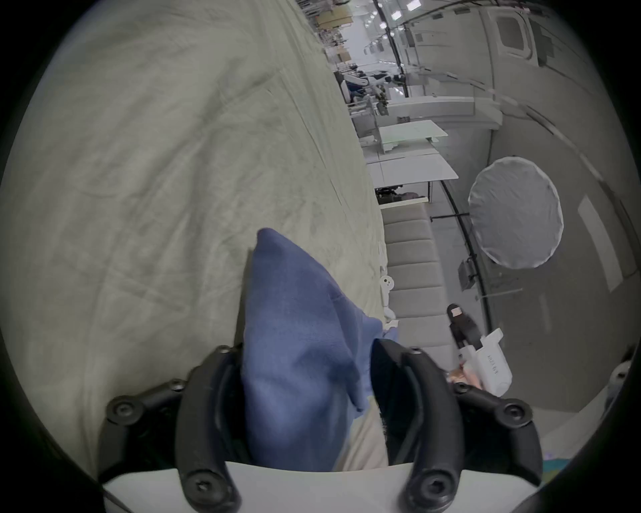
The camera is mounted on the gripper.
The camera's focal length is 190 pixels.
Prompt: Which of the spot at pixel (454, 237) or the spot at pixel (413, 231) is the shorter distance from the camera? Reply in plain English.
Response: The spot at pixel (413, 231), by the look of it.

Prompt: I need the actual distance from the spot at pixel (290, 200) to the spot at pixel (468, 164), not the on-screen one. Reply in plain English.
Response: ~8.52 m

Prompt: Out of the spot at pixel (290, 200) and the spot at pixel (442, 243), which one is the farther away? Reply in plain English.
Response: The spot at pixel (442, 243), it's more distant.

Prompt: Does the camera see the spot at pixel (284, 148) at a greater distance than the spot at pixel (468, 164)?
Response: Nope.

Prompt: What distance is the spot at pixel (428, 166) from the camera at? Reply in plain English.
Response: Somewhere near 2.63 m.

